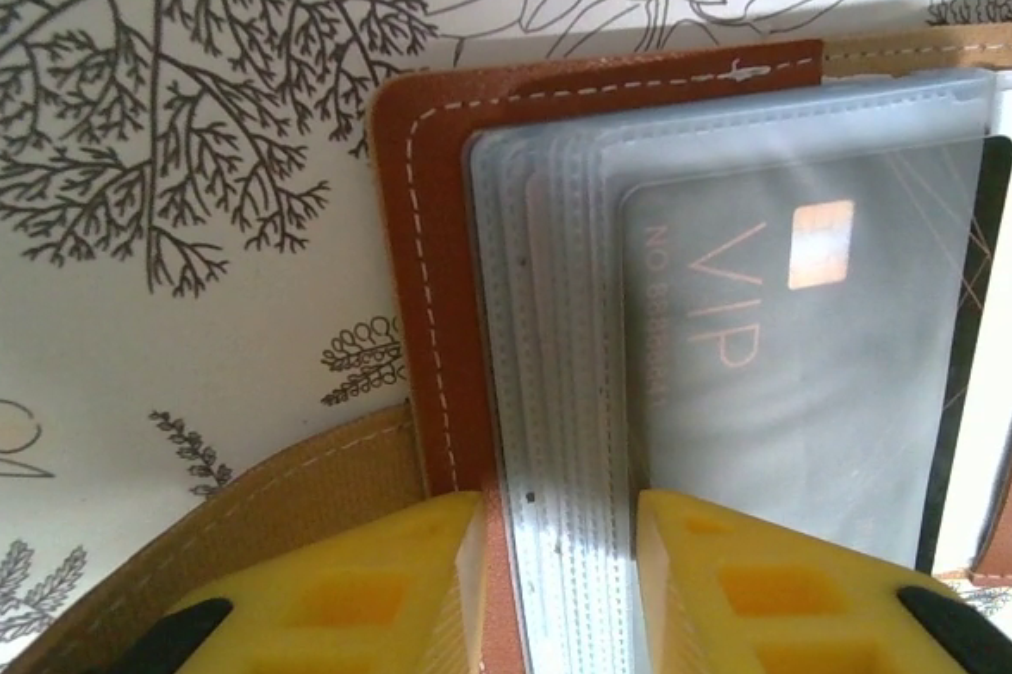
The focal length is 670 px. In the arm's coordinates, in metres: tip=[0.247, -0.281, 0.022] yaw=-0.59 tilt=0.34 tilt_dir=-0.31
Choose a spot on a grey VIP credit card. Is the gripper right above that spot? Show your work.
Grey VIP credit card: pixel (797, 295)
Where the gripper would land: (561, 520)
Gap right in the image: about 0.031 m
Gap up in the image: about 0.031 m
Image right, in the arm's axes = (cos(yaw), sin(yaw)) = (cos(-0.59), sin(-0.59)) = (0.831, -0.556)
Image up, in the arm's axes = (-sin(yaw), cos(yaw)) = (0.556, 0.831)
Move = gap right * image right + gap up * image up = 0.031 * (0.831, -0.556) + 0.031 * (0.556, 0.831) = (0.043, 0.009) m
New position = tip + move = (0.247, -0.281) + (0.043, 0.009) = (0.290, -0.272) m
Distance to move = sqrt(0.043^2 + 0.009^2) = 0.044 m
Lined up (within 0.02 m)? 0.044 >= 0.02, so no
